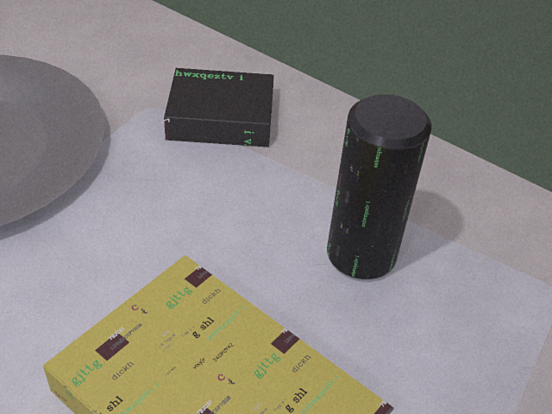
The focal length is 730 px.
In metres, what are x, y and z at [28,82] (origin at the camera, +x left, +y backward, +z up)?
(0.225, -0.660, 0.113)

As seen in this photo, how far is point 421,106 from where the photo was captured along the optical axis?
225.3cm

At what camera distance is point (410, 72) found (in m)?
2.38

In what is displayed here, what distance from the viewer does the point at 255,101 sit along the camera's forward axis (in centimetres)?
63.5

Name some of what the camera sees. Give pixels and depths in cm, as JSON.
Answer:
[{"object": "can", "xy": [376, 184], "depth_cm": 46.2}, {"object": "box", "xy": [219, 107], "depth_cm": 62.6}]

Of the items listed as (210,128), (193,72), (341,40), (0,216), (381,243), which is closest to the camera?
(381,243)

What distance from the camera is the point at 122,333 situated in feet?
1.50

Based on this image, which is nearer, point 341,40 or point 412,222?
point 412,222

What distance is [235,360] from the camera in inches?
17.57

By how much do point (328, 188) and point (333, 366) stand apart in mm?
191

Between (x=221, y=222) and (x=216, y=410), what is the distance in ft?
0.59

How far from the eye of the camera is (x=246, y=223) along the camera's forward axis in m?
0.57

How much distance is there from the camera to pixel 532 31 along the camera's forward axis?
102.43 inches

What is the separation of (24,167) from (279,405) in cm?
30.4

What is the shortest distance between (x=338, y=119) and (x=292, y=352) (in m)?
0.28

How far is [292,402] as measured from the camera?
429 mm

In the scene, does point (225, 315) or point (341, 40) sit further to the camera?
point (341, 40)

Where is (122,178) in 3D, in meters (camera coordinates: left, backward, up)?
(0.125, -0.596, 0.023)
